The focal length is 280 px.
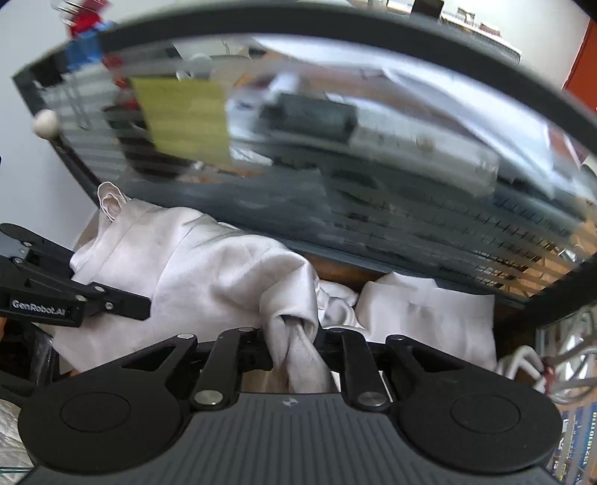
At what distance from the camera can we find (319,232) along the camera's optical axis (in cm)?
23.7

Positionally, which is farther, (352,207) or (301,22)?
(352,207)

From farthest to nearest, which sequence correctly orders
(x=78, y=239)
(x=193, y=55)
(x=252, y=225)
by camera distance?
(x=78, y=239) → (x=252, y=225) → (x=193, y=55)

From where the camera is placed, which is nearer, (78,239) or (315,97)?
(315,97)

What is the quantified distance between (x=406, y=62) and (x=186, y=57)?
0.409ft

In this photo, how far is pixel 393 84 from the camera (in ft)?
0.35

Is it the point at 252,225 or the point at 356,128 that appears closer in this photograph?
the point at 356,128

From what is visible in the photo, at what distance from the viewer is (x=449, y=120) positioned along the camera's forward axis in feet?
0.36

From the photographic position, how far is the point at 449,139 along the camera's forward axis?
0.12 m

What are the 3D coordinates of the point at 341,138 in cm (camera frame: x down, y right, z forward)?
(-6.8, 2.5, 15.0)

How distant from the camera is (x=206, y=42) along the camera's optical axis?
11.5cm

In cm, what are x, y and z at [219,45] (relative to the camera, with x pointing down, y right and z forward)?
(-11.5, -4.3, 11.6)

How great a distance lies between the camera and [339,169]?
0.565 ft

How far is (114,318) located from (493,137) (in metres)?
0.26

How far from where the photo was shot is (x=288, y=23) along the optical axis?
0.306 ft

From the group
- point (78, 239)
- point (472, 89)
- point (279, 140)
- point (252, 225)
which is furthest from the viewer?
point (78, 239)

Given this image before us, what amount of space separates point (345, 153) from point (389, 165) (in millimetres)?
27

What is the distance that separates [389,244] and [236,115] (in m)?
0.15

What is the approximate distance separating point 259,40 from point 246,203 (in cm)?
14.6

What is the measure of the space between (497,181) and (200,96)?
0.19 metres

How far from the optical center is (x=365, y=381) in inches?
2.39

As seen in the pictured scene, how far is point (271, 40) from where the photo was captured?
107mm

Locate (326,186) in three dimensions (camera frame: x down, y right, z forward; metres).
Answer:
(-0.049, 0.020, 0.189)
